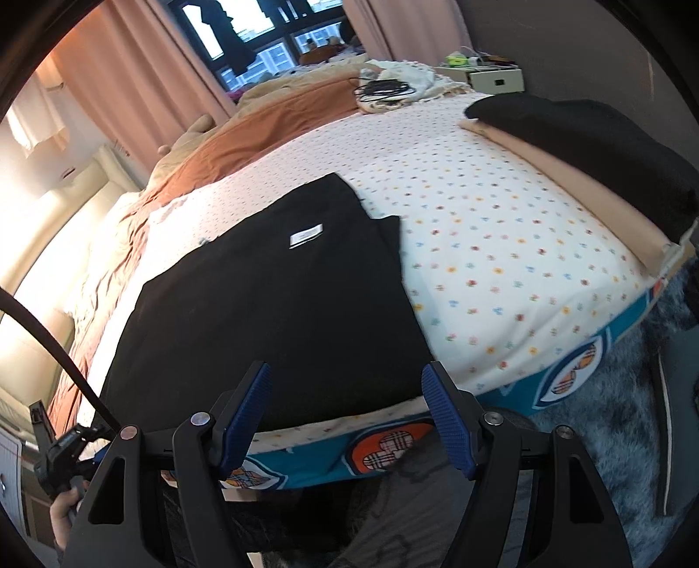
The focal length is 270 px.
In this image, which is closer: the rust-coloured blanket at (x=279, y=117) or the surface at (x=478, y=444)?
The surface at (x=478, y=444)
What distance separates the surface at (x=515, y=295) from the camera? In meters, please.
0.213 metres
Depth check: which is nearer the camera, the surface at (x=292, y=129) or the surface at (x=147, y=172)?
The surface at (x=292, y=129)
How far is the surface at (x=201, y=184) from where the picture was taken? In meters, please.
0.931 metres
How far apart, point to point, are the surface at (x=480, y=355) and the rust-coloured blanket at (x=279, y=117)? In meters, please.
1.029 metres
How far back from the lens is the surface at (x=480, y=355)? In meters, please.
0.212 metres
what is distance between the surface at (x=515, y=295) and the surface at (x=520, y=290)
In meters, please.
0.007 metres
